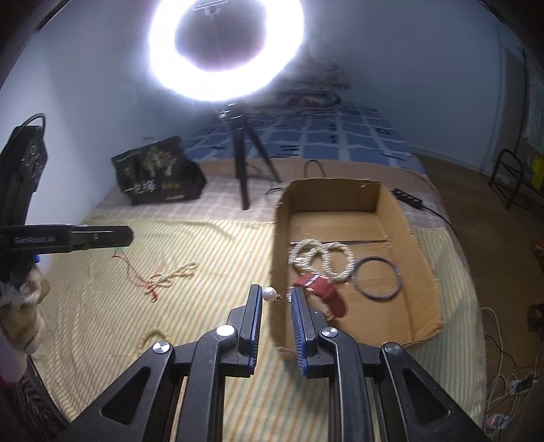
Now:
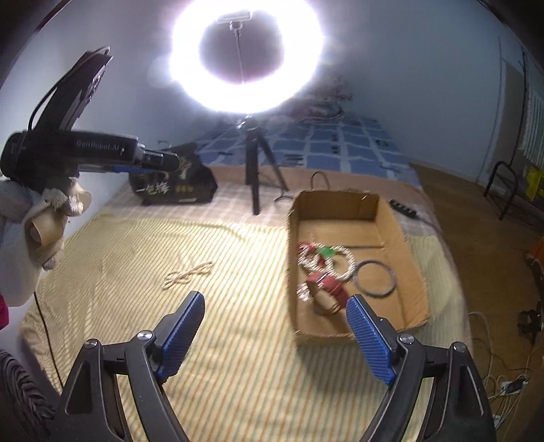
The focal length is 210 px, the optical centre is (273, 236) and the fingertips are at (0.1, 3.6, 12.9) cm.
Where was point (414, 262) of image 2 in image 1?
[422, 258]
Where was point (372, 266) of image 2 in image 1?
[374, 263]
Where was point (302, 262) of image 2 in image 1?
[294, 260]
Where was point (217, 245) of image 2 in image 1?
[202, 244]
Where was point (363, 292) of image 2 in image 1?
[364, 295]
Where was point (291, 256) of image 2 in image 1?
[276, 255]
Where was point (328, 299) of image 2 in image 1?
[320, 305]
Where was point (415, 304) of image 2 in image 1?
[425, 308]
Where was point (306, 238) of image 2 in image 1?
[298, 233]
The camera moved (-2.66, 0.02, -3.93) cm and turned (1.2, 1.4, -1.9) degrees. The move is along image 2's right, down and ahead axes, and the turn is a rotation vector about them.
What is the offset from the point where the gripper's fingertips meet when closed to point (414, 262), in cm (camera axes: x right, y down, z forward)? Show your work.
Same point in image 1: (422, 258)
Lens distortion: too large to triangulate
Depth ≈ 24.0 cm
Right of the camera ≈ 19.5 cm
Down from the camera ≈ 3.5 cm
From the fingertips = (right, down, depth) - fingertips = (19.5, 3.5, 24.0) - (0.1, 3.6, 12.9) = (19.4, -0.1, 11.1) cm
If I closed now, would that point be between the fingertips? no
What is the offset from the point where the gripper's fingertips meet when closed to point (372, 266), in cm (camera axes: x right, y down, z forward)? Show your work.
Same point in image 1: (374, 263)
Lens distortion: small
Without the rotation = (374, 263) rotated by (-1.2, -1.4, 1.9) degrees = (367, 270)
Shift in x = 367 - 372 = -5 px, too small to triangulate
Depth ≈ 31.1 cm
Right of the camera ≈ 16.2 cm
Down from the camera ≈ 4.8 cm
From the fingertips = (right, down, depth) - fingertips = (16.2, 4.8, 31.1) - (0.1, 3.6, 12.9) = (16.1, 1.2, 18.2) cm
If I closed now, would that point be between the fingertips? no
